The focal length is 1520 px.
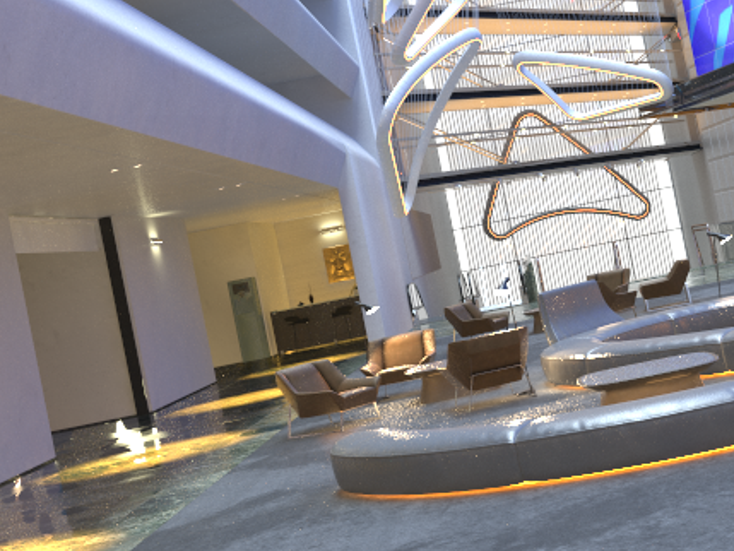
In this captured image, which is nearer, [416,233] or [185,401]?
[185,401]

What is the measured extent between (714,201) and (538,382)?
141ft

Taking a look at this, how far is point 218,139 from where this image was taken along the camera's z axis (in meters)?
19.1

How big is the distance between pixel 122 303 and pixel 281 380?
1007 cm

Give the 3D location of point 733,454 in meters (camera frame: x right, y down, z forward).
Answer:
(2.42, 1.19, 9.90)

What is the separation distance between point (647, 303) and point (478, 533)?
17.3 meters

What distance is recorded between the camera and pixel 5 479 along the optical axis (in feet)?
63.0

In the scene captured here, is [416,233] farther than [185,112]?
Yes

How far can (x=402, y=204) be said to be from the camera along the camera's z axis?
3598 centimetres

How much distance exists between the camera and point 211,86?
1793 centimetres

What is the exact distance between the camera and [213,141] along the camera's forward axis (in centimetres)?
1879

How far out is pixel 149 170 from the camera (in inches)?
773

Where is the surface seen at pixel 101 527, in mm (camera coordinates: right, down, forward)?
(-2199, 2109, 13128)

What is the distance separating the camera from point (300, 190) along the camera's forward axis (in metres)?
30.1

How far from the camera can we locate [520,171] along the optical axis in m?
48.6

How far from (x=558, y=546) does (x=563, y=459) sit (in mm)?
1976

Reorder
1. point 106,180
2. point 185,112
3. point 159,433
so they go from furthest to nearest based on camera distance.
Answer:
1. point 159,433
2. point 106,180
3. point 185,112

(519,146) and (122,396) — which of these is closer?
(122,396)

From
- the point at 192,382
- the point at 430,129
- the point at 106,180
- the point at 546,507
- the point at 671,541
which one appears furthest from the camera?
the point at 430,129

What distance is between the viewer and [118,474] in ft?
56.6

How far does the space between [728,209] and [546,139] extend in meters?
10.1

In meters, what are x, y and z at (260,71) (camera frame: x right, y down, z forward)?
(-2.47, -4.81, 36.00)

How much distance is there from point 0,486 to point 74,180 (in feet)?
12.4
